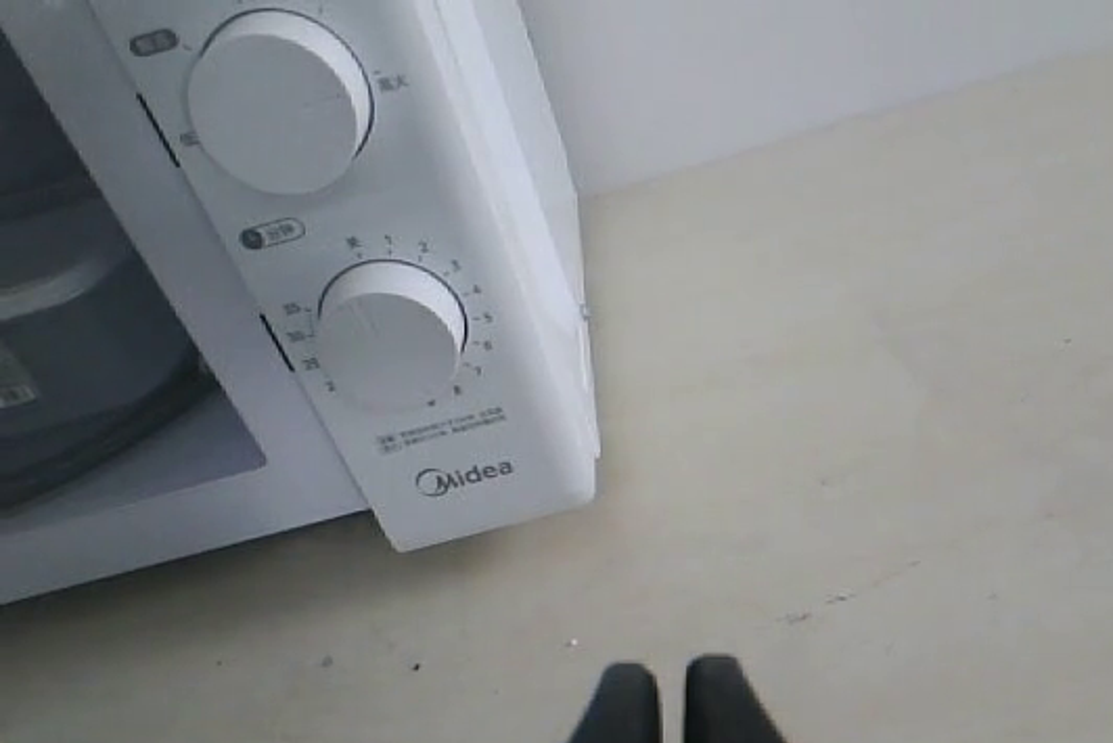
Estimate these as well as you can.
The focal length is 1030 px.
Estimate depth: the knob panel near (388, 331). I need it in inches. 12.5 in.
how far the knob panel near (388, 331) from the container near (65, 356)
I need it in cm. 20.2 cm.
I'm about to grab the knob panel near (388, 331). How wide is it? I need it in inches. 1.7 in.
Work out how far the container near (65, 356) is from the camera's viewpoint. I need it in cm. 43.4 cm.
